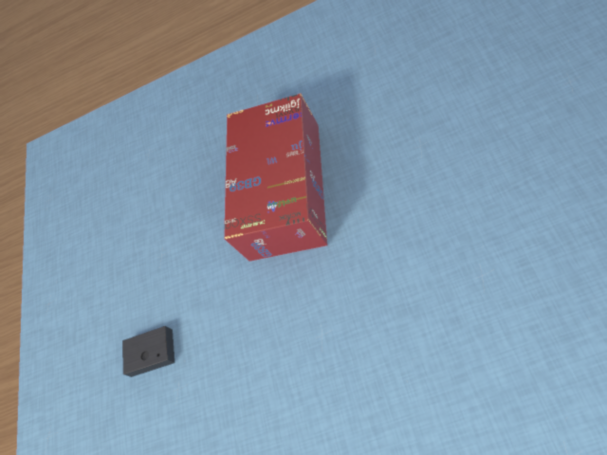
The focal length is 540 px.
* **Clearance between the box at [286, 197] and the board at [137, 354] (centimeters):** 13.0
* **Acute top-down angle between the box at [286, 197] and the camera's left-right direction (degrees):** 87
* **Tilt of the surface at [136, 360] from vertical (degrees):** 89
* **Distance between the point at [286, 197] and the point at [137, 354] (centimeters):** 27.0
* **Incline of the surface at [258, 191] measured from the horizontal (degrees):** 0
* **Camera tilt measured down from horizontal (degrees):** 57
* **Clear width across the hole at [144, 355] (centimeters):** 1.2
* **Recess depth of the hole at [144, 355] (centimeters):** 0.3
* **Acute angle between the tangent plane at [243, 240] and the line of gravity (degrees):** 1
